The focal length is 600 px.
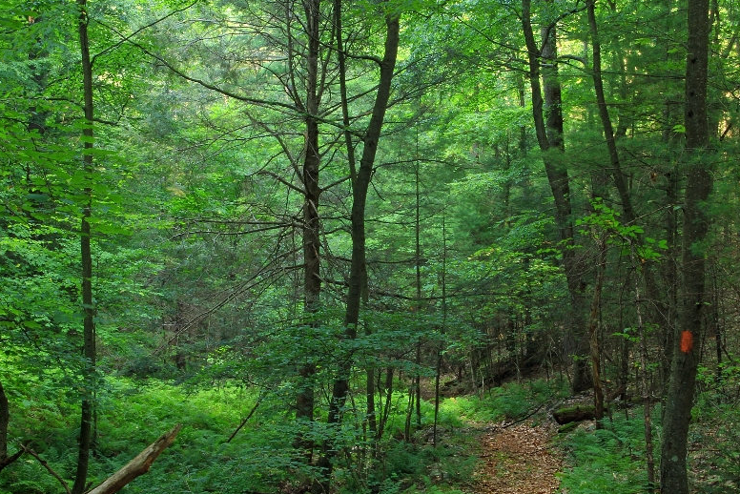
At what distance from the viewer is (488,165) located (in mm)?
17175

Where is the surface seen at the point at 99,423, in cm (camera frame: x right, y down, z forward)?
(-490, 321, 1082)

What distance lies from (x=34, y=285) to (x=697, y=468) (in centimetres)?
904

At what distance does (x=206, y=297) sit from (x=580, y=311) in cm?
765

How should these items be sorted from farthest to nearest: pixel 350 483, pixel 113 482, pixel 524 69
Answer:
pixel 524 69
pixel 350 483
pixel 113 482

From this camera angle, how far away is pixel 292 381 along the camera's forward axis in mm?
8089

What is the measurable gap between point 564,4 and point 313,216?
23.0 feet

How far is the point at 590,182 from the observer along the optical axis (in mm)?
11268

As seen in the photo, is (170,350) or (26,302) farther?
(170,350)

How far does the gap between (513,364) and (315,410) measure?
11.1 metres

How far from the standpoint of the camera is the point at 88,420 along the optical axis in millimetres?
7207

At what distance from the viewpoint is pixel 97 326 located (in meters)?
10.4

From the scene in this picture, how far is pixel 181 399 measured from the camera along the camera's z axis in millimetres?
13687

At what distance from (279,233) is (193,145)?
2308mm

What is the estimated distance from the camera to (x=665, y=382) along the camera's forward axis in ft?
29.1

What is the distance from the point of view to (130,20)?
13.2m

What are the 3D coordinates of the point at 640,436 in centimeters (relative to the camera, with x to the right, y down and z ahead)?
(431, 302, 955)

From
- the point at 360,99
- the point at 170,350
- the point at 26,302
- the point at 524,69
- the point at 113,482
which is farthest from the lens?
the point at 360,99

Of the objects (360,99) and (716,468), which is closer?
(716,468)

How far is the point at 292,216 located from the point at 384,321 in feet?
9.96

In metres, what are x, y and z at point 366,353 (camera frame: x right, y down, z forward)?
(-0.05, 1.44, 8.08)

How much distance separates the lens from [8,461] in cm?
486

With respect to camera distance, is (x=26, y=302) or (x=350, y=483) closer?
(x=26, y=302)
